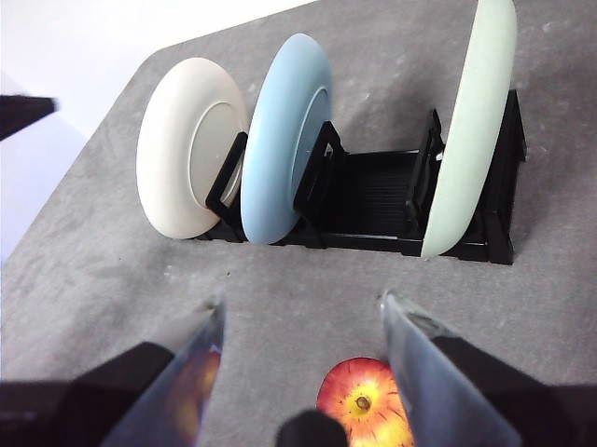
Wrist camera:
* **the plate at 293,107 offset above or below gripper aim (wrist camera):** Up 3.8 centimetres
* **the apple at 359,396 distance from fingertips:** 18.3 centimetres
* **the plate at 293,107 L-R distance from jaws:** Left 0.9 centimetres
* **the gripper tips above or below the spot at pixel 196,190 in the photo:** Below
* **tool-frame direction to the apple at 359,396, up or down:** Down
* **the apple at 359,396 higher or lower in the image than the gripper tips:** Lower
